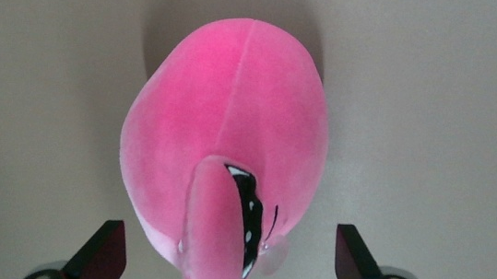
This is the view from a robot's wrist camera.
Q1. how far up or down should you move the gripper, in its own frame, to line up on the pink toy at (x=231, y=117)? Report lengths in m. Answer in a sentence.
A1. The up/down move of the end effector in its own frame that lines it up with the pink toy at (x=231, y=117) is 0.058m up.

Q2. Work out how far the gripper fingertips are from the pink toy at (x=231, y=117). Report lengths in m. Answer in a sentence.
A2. The gap between the jaw tips and the pink toy at (x=231, y=117) is about 0.060m.

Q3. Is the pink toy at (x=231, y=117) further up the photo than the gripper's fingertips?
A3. Yes.

